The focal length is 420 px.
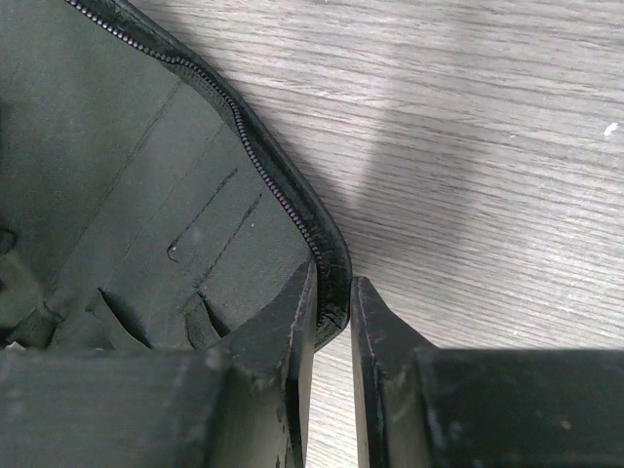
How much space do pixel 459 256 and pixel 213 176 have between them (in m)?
0.097

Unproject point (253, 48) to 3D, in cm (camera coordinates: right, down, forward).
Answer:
(-2.0, -6.5, 14.9)

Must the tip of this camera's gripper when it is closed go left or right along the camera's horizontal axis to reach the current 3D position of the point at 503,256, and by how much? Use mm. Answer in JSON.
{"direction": "right", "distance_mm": 56}

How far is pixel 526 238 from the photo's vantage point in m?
0.133

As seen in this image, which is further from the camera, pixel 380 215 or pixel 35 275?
pixel 35 275

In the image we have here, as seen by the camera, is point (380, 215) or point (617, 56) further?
point (380, 215)

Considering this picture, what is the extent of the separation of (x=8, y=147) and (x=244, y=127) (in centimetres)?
12.5

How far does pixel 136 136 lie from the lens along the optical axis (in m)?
0.174

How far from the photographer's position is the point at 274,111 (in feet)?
0.503

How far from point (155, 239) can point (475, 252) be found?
13.1 cm

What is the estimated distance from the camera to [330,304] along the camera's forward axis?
15.6cm

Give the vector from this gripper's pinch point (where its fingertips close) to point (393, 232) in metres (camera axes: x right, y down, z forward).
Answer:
(0.021, -0.018, 0.001)

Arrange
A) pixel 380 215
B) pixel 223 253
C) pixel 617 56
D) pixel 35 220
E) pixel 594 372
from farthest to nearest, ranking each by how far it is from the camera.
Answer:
1. pixel 35 220
2. pixel 223 253
3. pixel 380 215
4. pixel 617 56
5. pixel 594 372

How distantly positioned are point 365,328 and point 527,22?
98 mm

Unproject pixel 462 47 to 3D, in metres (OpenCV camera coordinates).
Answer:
(0.045, -0.056, 0.124)

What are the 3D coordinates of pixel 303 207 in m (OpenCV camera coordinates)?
(-0.003, -0.009, 0.150)

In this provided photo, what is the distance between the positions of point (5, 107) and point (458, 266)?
0.670 ft

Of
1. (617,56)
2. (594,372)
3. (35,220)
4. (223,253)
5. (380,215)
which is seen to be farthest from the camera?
(35,220)

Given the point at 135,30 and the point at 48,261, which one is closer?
the point at 135,30

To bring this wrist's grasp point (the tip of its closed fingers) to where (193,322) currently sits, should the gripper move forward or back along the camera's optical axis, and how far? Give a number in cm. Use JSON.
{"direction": "forward", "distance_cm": 4.3}

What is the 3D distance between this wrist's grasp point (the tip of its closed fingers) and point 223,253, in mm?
51

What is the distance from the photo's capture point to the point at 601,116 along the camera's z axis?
0.115m

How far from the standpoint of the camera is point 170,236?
7.18 inches

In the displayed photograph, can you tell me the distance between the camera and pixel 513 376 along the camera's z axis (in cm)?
3.2

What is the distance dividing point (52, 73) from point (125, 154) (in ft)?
0.145

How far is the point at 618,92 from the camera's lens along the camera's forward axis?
0.112 m

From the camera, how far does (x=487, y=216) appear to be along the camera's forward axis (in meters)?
0.136
